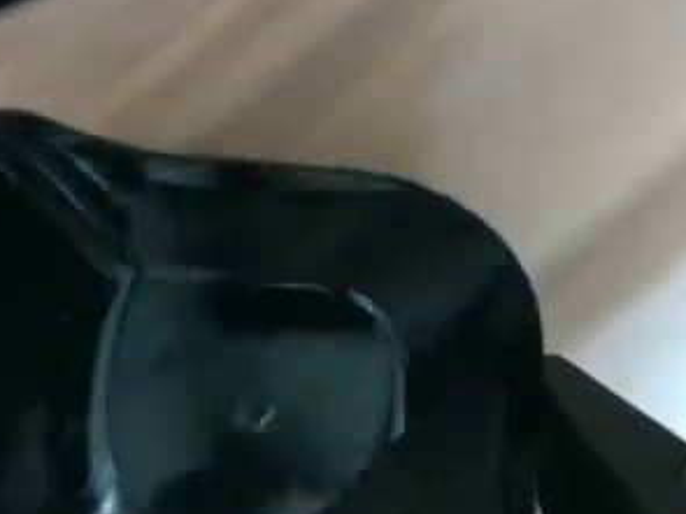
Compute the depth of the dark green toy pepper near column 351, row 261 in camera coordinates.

I can't spot any dark green toy pepper.

Locate a blurred glossy black dish and estimate the distance from the camera (cm).

column 205, row 384, 10.2 centimetres

